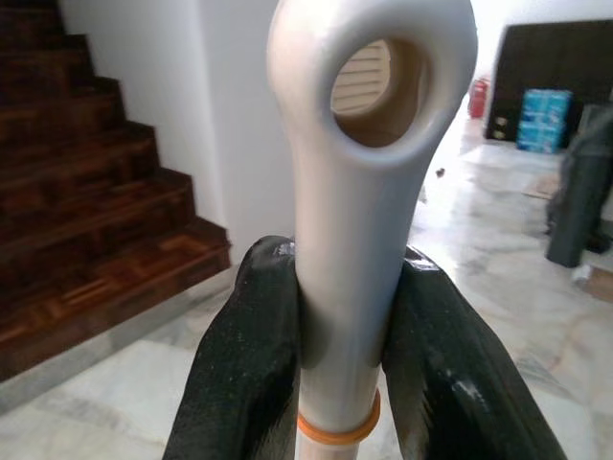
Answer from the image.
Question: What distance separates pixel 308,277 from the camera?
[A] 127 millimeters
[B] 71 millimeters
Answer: B

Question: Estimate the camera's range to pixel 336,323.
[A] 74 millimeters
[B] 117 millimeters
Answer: A

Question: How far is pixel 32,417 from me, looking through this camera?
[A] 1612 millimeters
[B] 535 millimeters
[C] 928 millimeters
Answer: C

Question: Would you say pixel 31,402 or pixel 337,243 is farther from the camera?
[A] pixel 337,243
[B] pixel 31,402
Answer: B

